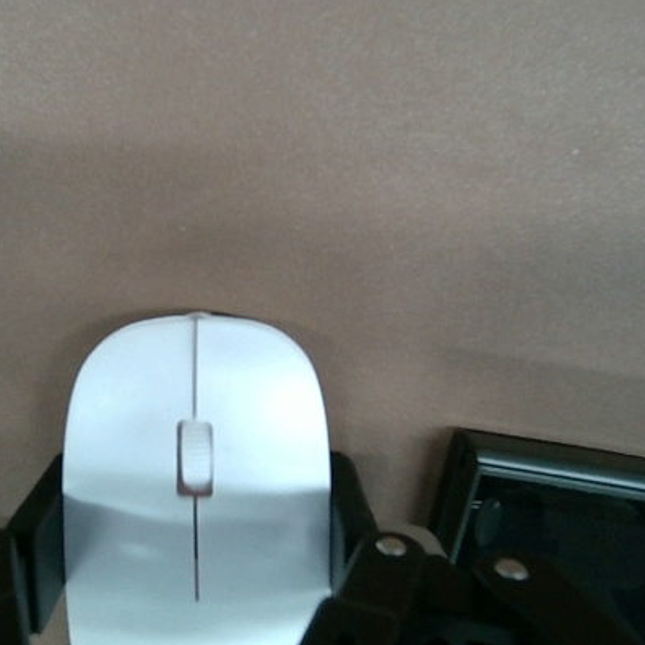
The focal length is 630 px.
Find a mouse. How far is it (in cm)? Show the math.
Position in the image: (195, 478)
Edges: (62, 484), (328, 484)
Size in the image = 328 - 62 = 266 px
Actual size ≈ 5.6 cm
Depth = focal length · actual size / size in the image = 630 · 5.6 / 266 = 13.3 cm
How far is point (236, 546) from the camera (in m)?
0.13
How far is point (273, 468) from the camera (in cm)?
13.2
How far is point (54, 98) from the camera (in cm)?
13.5
